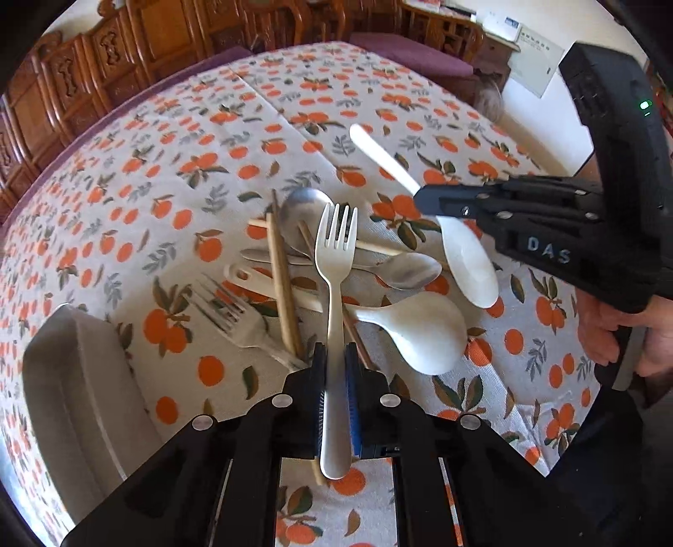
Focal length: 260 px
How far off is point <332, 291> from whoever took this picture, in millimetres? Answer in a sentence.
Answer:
The camera is separated from point <332, 291> by 147 mm.
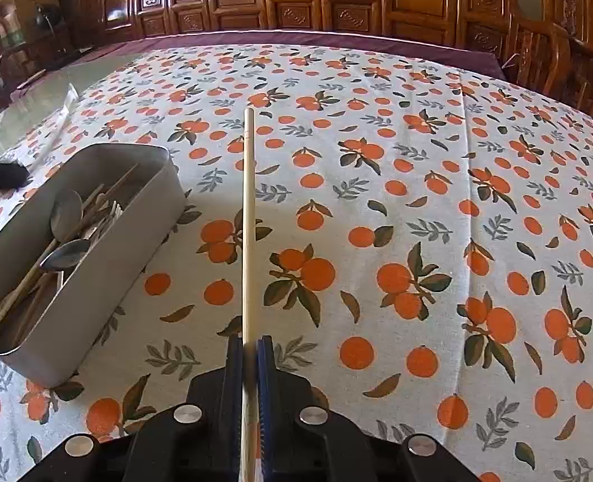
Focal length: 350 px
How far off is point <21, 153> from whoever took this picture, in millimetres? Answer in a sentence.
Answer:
The camera is separated from point <21, 153> by 429 mm.
